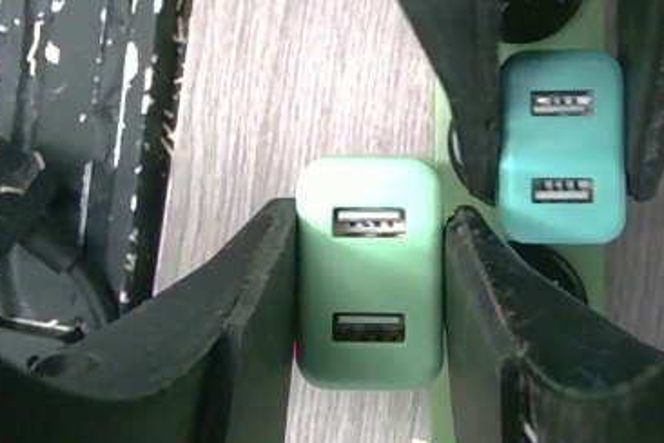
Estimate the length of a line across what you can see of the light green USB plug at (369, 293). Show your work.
Actual size ≈ 3.9 cm
Opposite edges: (369, 158), (369, 389)
Apparent size = 389 - 158 = 231 px
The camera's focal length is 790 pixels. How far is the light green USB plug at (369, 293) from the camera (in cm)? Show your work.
Distance = focal length · actual size / apparent size = 790 · 3.9 / 231 = 13.3 cm
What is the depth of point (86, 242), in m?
0.264
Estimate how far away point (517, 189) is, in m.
0.158
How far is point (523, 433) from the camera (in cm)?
5.7
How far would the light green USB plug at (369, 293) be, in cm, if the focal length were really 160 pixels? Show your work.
Distance = focal length · actual size / apparent size = 160 · 3.9 / 231 = 2.7 cm
